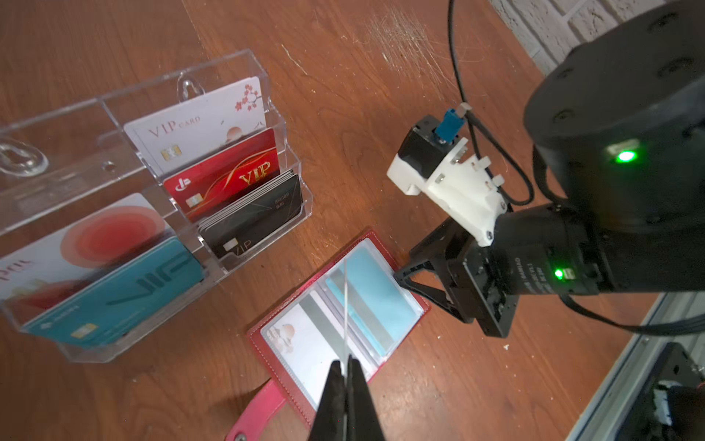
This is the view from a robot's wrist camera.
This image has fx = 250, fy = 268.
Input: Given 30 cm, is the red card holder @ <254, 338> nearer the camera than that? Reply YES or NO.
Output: YES
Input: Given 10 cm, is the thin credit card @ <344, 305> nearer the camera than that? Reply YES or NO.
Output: NO
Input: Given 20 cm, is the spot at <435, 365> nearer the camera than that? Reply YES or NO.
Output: NO
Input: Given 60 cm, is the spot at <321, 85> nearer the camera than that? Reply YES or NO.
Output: YES
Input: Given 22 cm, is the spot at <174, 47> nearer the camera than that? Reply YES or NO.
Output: NO
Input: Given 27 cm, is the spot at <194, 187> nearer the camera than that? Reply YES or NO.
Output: YES
